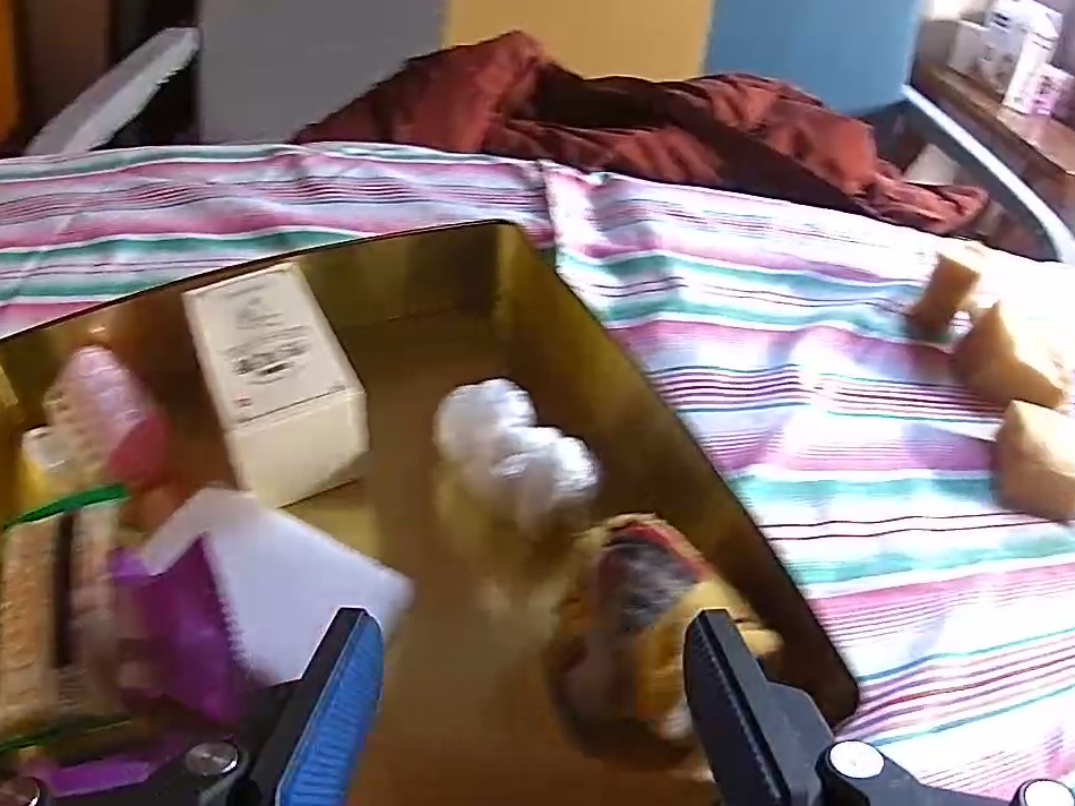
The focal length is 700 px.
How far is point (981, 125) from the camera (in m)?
0.972
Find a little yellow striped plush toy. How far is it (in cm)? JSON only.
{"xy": [637, 589], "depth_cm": 20.1}
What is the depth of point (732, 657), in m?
0.102
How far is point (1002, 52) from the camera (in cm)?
101.3
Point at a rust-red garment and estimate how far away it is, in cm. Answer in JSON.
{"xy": [750, 135], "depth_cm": 58.7}
